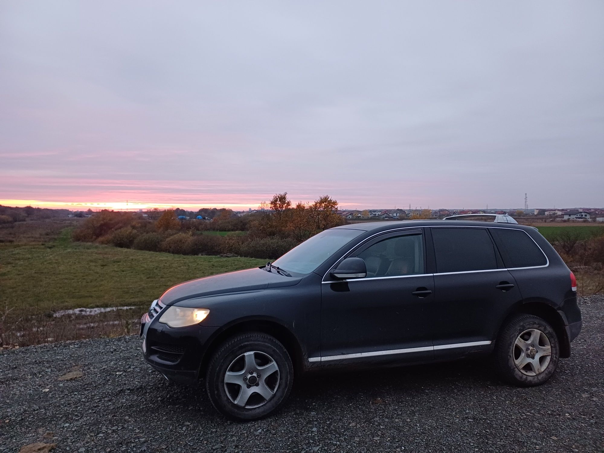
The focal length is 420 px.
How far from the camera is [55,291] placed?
92.5 ft

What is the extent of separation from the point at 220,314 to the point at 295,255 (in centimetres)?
146

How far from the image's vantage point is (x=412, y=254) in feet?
14.4

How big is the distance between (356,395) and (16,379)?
3888 millimetres

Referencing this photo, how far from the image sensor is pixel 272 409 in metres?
3.75

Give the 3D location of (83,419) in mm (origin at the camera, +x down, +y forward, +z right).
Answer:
(1713, 3760, -1935)

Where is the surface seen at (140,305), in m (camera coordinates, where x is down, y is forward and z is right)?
(4.35, 23.36, -8.88)

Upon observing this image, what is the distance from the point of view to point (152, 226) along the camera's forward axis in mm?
70688

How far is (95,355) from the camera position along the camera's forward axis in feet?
19.0

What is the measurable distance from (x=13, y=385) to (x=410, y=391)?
4.33 m

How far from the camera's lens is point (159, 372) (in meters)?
3.79

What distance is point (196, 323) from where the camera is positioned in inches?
144

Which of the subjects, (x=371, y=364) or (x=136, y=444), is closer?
(x=136, y=444)

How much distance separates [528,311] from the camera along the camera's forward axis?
461 centimetres

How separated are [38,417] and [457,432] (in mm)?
3675

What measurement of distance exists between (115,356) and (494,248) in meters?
5.00

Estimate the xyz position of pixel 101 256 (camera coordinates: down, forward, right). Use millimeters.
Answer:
(3482, 48688, -23055)

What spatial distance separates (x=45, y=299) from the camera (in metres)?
24.7

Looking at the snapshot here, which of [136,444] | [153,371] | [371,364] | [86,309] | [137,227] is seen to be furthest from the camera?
[137,227]

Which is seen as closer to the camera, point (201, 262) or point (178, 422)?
point (178, 422)

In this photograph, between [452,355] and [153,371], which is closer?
[452,355]

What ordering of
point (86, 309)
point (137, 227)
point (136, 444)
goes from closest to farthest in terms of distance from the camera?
point (136, 444) < point (86, 309) < point (137, 227)

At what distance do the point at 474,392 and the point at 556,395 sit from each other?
0.79 meters
